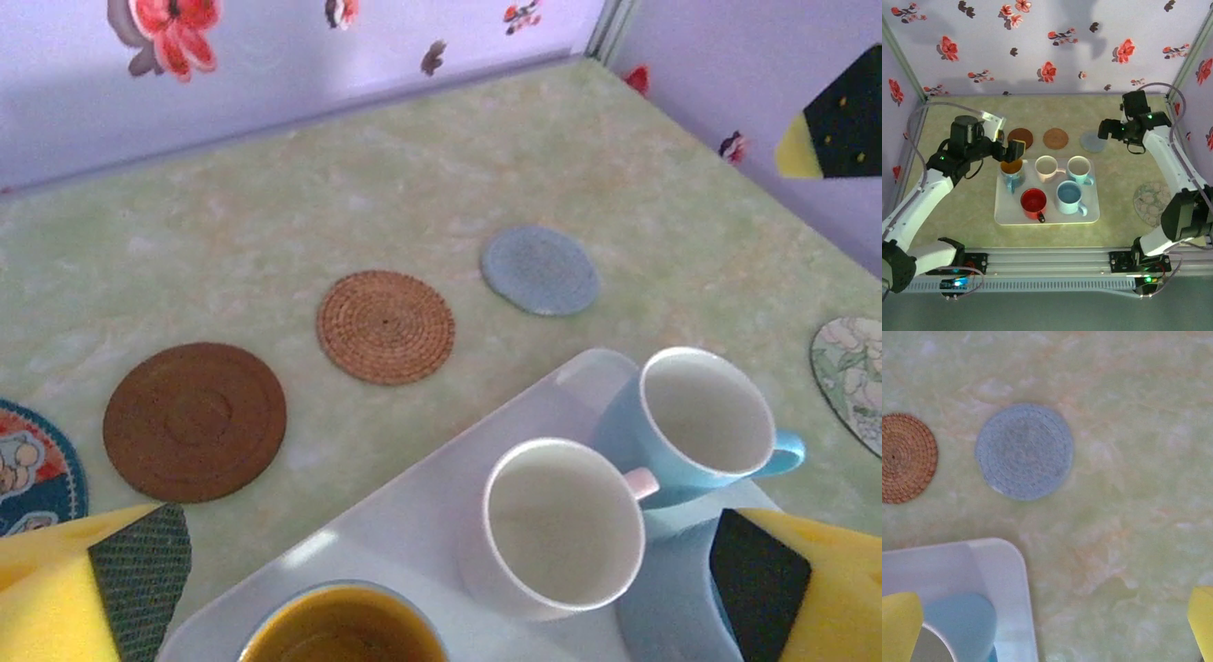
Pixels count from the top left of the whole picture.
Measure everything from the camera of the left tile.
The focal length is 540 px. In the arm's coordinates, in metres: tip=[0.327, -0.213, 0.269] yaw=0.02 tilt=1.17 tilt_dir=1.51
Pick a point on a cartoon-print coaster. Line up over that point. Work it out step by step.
Cartoon-print coaster: pixel (28, 469)
Going straight down, the gripper lands at: (358, 660)
Error right in the image ≈ -0.203 m
Error up in the image ≈ 0.087 m
Image right, in the arm's axes = (cos(yaw), sin(yaw)) = (cos(0.02), sin(0.02)) = (1.000, 0.020)
Image up, in the arm's axes = (-sin(yaw), cos(yaw)) = (-0.020, 1.000)
Move = error right × image right + error up × image up = -0.203 × (1.000, 0.020) + 0.087 × (-0.020, 1.000) = (-0.205, 0.083) m
New position = tip + move = (0.327, -0.213) + (-0.205, 0.083) = (0.122, -0.130) m
Length of the move = √((-0.205)² + 0.083²) = 0.221 m
Lined up before the move (within 0.02 m)? 0.221 ≥ 0.02, so no
